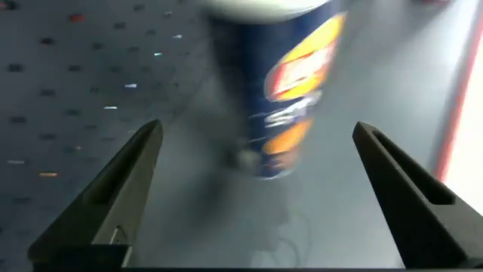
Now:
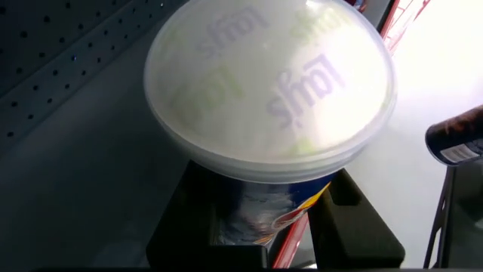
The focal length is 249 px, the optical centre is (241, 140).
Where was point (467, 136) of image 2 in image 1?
out of view
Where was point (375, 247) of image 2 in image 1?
on the gripper
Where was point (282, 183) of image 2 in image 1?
on the gripper
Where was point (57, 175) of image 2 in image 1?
[190, 180]
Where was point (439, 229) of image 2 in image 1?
out of view
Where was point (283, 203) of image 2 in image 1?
on the gripper
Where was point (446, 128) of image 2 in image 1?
out of view
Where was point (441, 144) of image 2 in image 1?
out of view
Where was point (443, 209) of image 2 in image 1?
out of view
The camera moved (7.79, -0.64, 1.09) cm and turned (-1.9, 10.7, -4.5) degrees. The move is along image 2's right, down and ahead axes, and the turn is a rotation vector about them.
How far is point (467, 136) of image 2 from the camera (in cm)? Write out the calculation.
Same point in image 1: out of view, so can't triangulate
Estimated depth: about 31.2 cm
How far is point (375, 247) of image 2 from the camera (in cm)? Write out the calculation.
Same point in image 1: it moves with the camera, so can't triangulate
Estimated depth: about 6.8 cm
